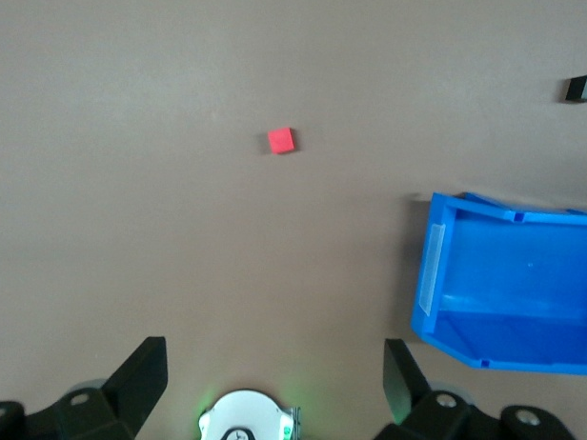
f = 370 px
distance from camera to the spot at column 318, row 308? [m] approximately 0.678 metres
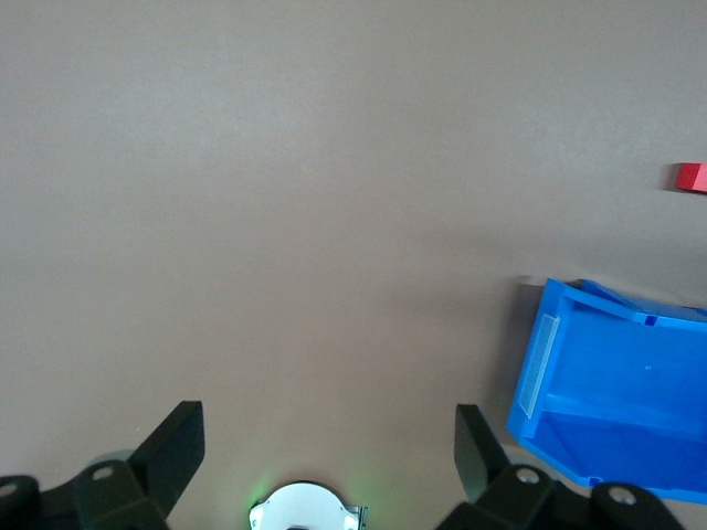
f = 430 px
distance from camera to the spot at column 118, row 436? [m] approximately 0.713 metres
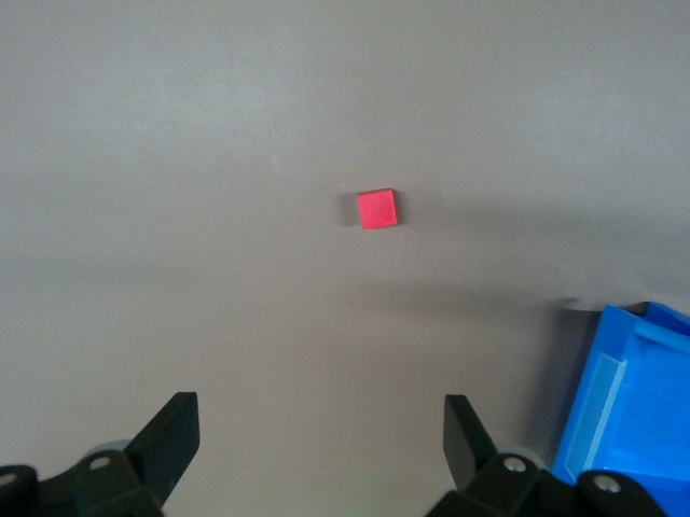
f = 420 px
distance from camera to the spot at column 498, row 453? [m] approximately 0.114 metres
